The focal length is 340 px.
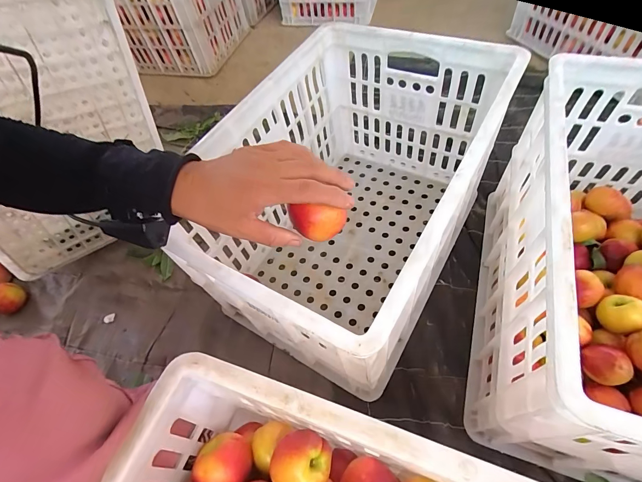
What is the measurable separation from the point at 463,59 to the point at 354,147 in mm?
305

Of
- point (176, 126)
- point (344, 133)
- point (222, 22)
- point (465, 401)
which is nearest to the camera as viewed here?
point (465, 401)

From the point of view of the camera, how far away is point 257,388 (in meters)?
0.278

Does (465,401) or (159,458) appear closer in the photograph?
(159,458)

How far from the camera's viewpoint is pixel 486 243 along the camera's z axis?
67.5cm

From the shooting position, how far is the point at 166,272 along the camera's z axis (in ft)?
2.318

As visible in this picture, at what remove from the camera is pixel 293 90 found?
589 millimetres

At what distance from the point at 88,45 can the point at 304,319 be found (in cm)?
52.6

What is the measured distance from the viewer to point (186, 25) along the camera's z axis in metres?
0.945

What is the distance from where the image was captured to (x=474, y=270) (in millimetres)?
663

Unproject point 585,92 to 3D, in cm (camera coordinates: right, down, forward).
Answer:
(40.1, -22.4, 50.7)

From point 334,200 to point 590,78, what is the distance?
18.67 inches

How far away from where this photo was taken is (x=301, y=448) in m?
0.307

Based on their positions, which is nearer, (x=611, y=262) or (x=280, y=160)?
(x=280, y=160)

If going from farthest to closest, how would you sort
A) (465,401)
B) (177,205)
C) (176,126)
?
(176,126), (465,401), (177,205)

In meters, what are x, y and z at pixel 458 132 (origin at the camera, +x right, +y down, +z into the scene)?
(0.260, -0.206, 0.636)

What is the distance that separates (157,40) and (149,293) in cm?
77.8

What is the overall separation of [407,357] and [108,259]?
0.644m

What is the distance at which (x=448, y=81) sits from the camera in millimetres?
594

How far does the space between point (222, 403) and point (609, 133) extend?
27.64 inches

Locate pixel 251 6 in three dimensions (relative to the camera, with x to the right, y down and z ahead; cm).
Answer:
(-24.9, -83.5, 119.5)

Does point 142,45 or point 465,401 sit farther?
point 142,45

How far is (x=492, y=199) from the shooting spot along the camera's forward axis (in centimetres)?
71.7
